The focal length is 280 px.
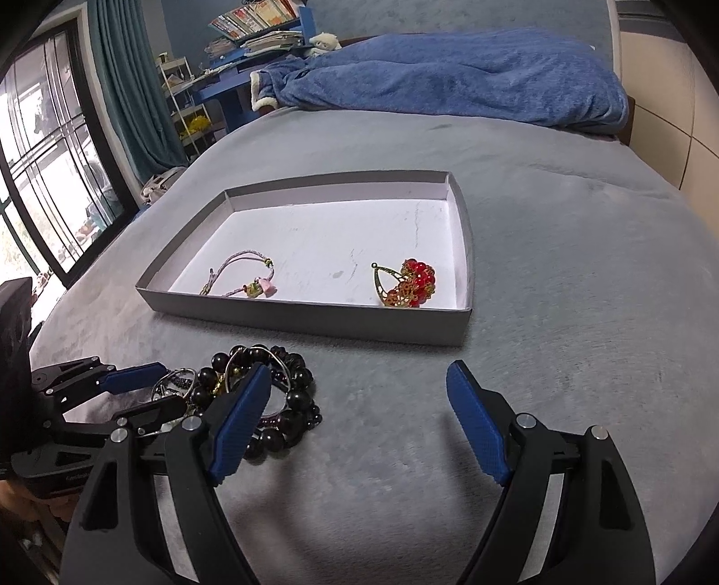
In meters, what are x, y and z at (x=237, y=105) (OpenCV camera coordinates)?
(-0.878, -1.361, 1.533)

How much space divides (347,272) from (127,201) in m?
2.230

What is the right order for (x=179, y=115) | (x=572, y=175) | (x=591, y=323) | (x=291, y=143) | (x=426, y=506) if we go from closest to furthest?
(x=426, y=506)
(x=591, y=323)
(x=572, y=175)
(x=291, y=143)
(x=179, y=115)

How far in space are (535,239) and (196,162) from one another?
2.550 ft

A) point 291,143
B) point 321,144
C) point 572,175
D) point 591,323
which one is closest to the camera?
point 591,323

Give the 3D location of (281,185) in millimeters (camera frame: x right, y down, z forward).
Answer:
(-95, -132, 313)

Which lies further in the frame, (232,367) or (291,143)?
(291,143)

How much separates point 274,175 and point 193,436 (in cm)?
45.7

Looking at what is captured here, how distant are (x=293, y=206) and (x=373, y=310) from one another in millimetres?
225

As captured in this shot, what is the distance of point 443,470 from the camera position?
0.117 m

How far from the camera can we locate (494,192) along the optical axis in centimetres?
30.2

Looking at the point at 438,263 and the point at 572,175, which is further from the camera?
the point at 572,175

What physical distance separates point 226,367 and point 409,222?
0.208 metres

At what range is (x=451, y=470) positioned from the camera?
0.116 meters

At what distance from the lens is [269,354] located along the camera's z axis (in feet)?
0.544

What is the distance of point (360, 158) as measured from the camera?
42.9cm

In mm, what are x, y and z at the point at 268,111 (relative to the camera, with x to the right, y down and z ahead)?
(-356, -716, 886)

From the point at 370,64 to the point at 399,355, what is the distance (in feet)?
3.533

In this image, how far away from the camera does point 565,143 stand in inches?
18.17

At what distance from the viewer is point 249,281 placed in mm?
240

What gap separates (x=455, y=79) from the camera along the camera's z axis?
0.661 metres

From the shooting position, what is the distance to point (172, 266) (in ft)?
0.840

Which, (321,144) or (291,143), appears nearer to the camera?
(321,144)
